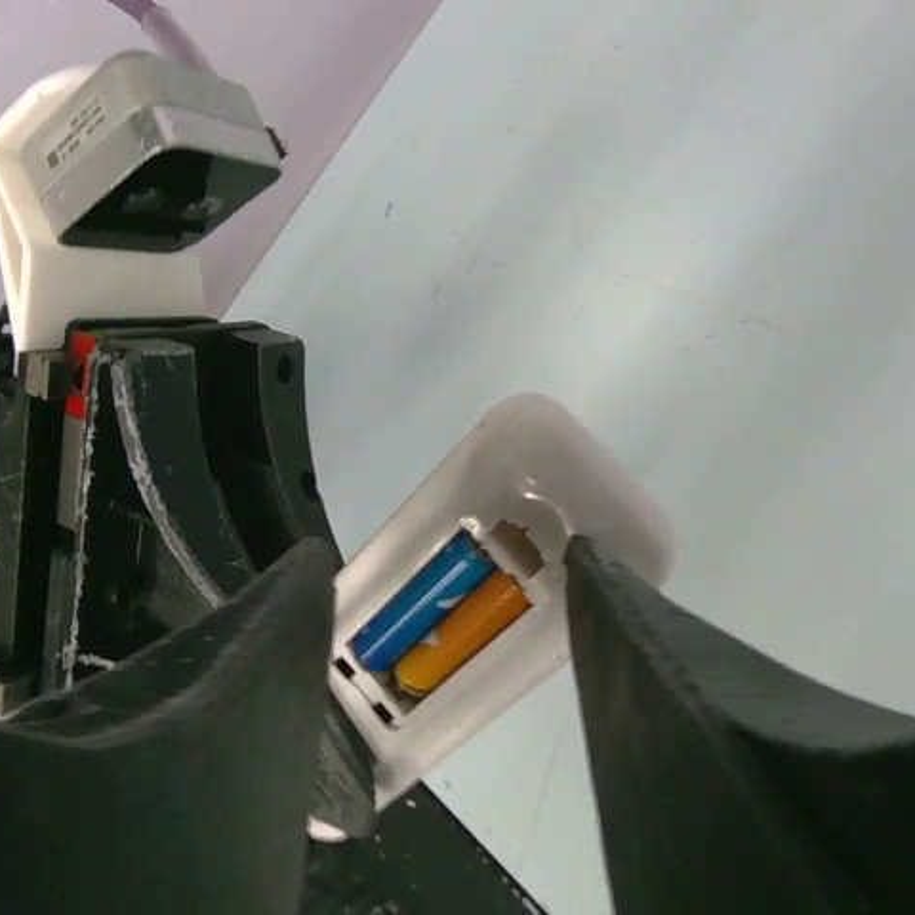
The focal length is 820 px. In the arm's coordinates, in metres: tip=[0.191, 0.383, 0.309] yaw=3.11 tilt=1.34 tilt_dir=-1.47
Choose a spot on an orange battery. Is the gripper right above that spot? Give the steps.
Orange battery: pixel (488, 610)
Going straight down, the gripper lands at: (500, 581)
Gap right in the picture ≈ -0.005 m
Gap up in the picture ≈ -0.004 m
Picture right, in the arm's axes = (cos(yaw), sin(yaw)) = (cos(3.11), sin(3.11)) = (-1.000, 0.032)
Picture up, in the arm's axes = (-sin(yaw), cos(yaw)) = (-0.032, -1.000)
Move = gap right × picture right + gap up × picture up = -0.005 × (-1.000, 0.032) + (-0.004) × (-0.032, -1.000) = (0.005, 0.004) m
Target = tip + move = (0.191, 0.383) + (0.005, 0.004) = (0.196, 0.387) m
Distance to move = √(0.005² + 0.004²) = 0.006 m
Lined up (within 0.02 m)? 0.006 < 0.02, so yes
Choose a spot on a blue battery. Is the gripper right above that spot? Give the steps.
Blue battery: pixel (460, 567)
Going straight down, the gripper lands at: (500, 581)
Gap right in the picture ≈ -0.007 m
Gap up in the picture ≈ 0.004 m
Picture right, in the arm's axes = (cos(yaw), sin(yaw)) = (cos(3.11), sin(3.11)) = (-1.000, 0.032)
Picture up, in the arm's axes = (-sin(yaw), cos(yaw)) = (-0.032, -1.000)
Move = gap right × picture right + gap up × picture up = -0.007 × (-1.000, 0.032) + 0.004 × (-0.032, -1.000) = (0.007, -0.004) m
Target = tip + move = (0.191, 0.383) + (0.007, -0.004) = (0.198, 0.379) m
Distance to move = √(0.007² + (-0.004)²) = 0.008 m
Lined up (within 0.02 m)? 0.008 < 0.02, so yes
